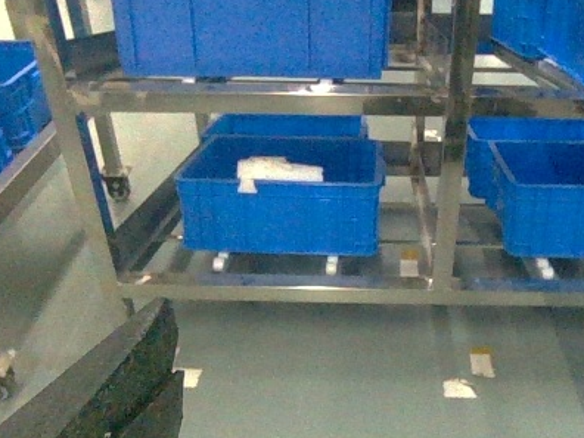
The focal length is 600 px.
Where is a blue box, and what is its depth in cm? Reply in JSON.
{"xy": [188, 24], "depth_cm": 97.9}
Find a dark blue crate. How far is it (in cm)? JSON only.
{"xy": [332, 216], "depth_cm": 122.6}
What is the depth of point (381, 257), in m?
1.472
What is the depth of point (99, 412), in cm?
7.7
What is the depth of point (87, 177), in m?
1.050
